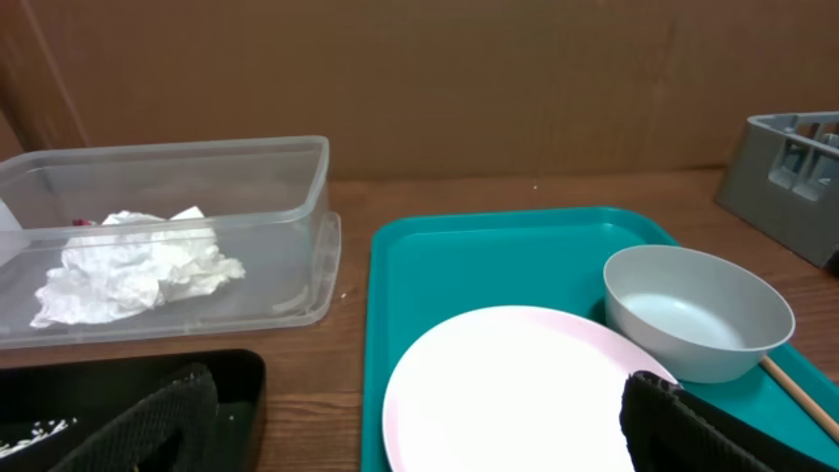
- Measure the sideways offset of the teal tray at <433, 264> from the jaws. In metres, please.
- 0.012 m to the right
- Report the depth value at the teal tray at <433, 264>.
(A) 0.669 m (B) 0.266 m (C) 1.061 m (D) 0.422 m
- (D) 0.422 m
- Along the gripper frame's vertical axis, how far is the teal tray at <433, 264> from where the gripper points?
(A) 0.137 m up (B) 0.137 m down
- (B) 0.137 m down
